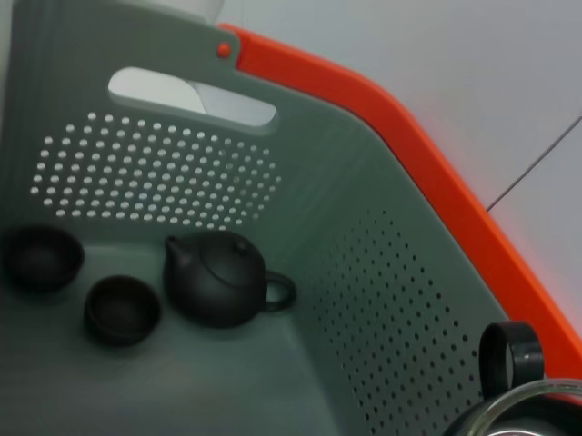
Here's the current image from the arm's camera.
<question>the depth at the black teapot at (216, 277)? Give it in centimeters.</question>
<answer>39.7 centimeters</answer>
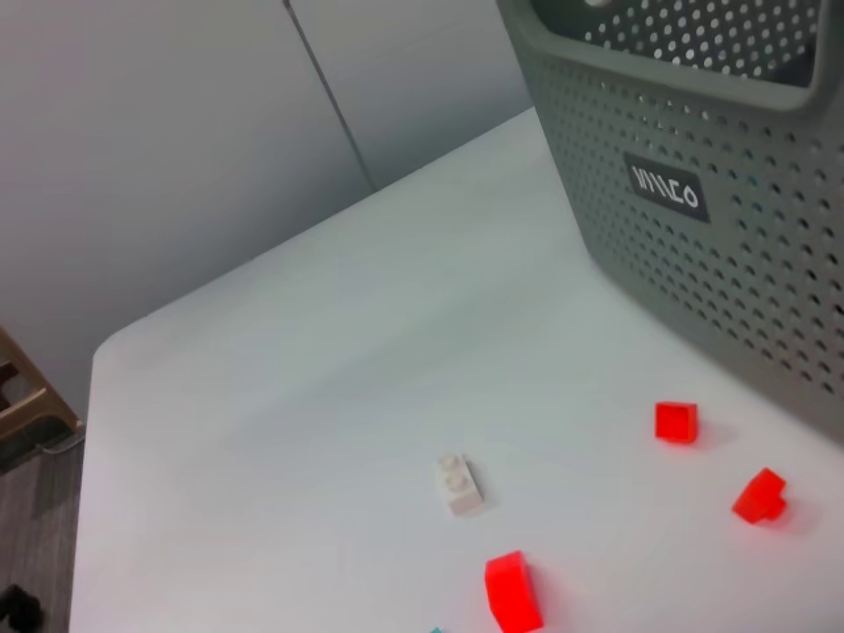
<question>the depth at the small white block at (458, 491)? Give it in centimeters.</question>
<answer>38.4 centimeters</answer>
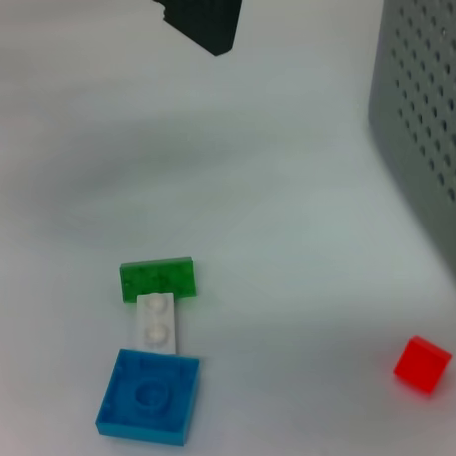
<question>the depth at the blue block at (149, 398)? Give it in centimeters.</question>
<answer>22.1 centimeters</answer>
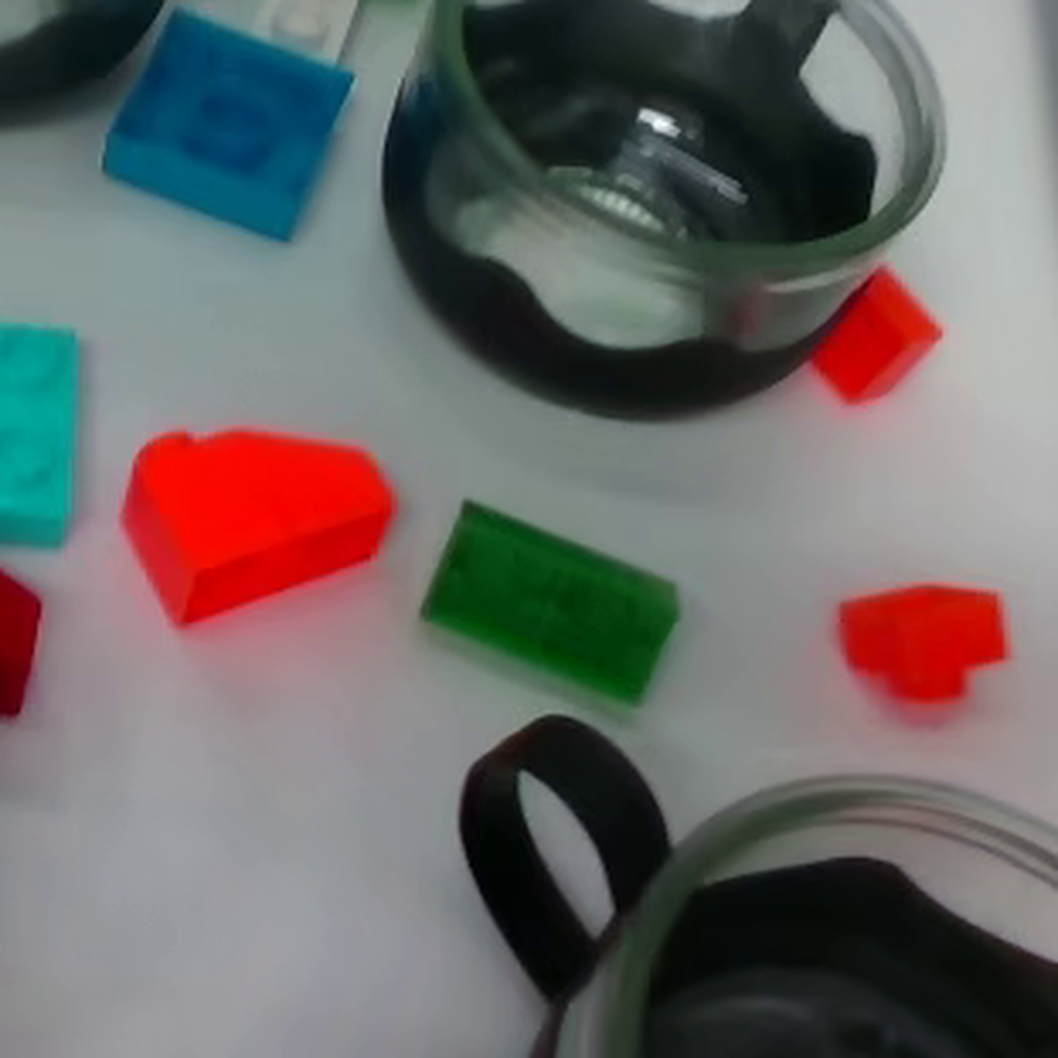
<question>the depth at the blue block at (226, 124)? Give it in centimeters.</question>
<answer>32.1 centimeters</answer>
